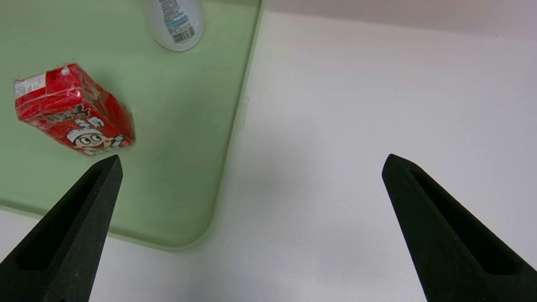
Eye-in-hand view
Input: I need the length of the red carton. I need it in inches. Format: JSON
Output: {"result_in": 3.7}
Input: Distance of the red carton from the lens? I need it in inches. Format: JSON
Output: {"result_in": 8.7}
